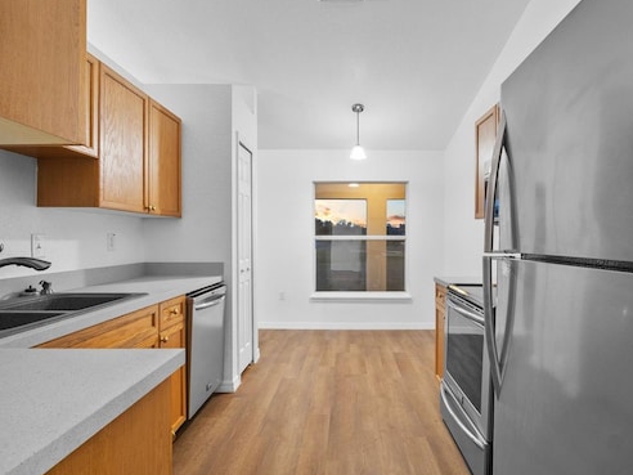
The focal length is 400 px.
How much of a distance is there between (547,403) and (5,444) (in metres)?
1.08

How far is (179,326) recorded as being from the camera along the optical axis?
254cm

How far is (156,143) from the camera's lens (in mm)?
2860

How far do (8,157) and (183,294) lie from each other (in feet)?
3.77

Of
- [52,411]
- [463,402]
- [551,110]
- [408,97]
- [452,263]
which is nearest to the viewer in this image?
[52,411]

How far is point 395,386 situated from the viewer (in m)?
3.27

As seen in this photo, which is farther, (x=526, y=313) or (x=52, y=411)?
(x=526, y=313)

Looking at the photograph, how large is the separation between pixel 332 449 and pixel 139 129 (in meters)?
2.32

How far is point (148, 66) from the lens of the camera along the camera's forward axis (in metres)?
3.35

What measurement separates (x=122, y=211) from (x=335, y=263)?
11.0ft

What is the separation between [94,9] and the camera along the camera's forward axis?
2.62m

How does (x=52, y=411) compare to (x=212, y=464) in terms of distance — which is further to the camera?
(x=212, y=464)

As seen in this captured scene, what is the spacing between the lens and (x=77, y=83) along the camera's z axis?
95 centimetres

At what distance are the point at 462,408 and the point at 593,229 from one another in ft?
5.44

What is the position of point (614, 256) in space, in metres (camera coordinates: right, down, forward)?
(0.58, 0.04, 0.74)

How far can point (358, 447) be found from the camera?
2350mm

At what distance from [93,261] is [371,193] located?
11.9 ft

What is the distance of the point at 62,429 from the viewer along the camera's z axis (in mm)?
597

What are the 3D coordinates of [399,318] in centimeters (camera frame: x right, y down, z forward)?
(113, 108, 530)

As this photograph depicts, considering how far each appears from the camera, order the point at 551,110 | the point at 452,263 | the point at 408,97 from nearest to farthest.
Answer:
the point at 551,110 → the point at 408,97 → the point at 452,263

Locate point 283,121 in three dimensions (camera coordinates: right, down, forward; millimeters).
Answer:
(-363, -1318, 4471)

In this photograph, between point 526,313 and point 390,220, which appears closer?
point 526,313

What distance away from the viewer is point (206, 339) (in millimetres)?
2810
